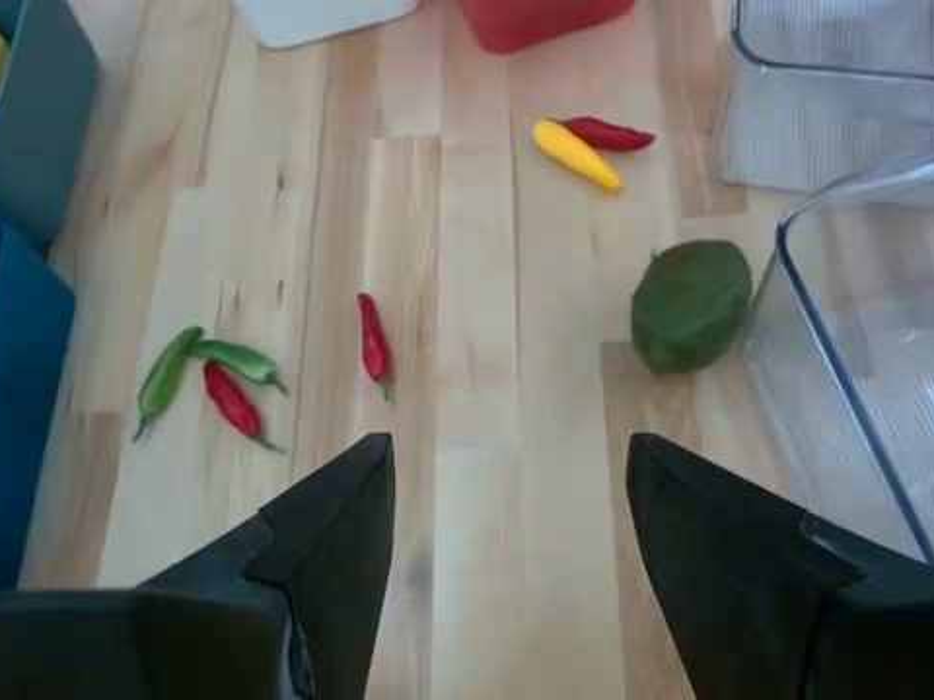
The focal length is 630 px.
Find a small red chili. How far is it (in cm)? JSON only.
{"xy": [238, 409], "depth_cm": 33.6}
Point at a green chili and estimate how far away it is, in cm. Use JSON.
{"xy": [164, 378], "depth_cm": 35.2}
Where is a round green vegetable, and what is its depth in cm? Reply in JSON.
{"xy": [691, 298], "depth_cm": 29.6}
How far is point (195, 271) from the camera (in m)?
0.383
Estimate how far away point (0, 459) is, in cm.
31.5
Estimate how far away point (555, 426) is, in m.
0.326
